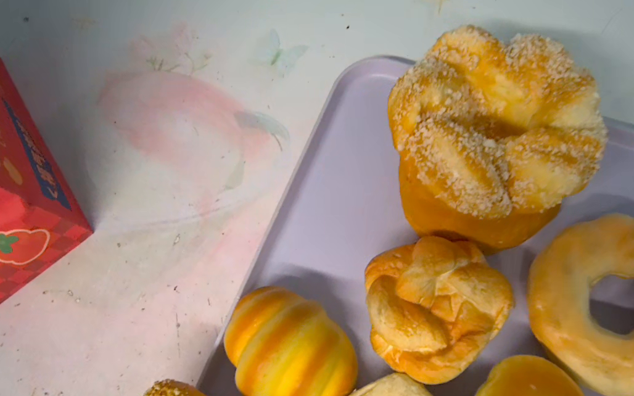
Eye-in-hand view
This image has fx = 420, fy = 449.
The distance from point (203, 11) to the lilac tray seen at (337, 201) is 22 cm.
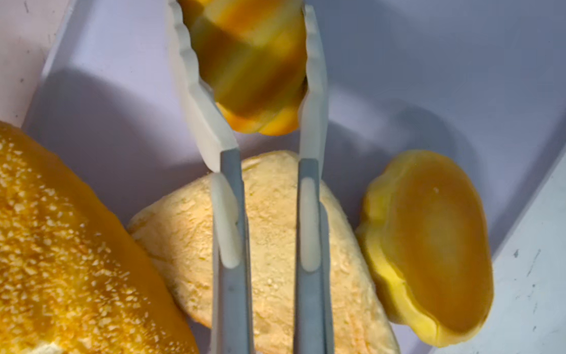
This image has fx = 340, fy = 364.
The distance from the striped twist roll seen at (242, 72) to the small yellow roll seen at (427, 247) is 11 cm.
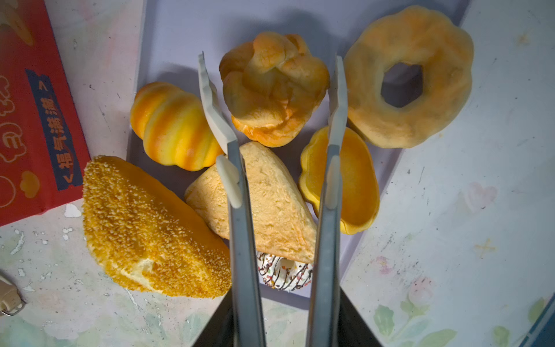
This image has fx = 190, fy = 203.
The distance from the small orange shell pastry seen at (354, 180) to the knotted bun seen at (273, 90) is 10 cm.
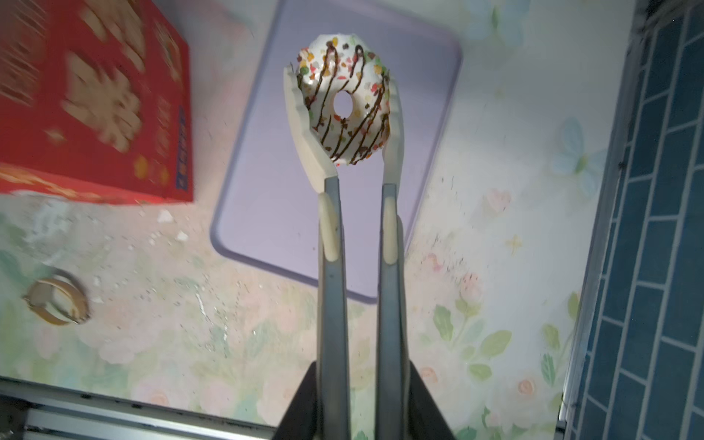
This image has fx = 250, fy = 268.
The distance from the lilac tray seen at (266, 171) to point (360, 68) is 25 cm.
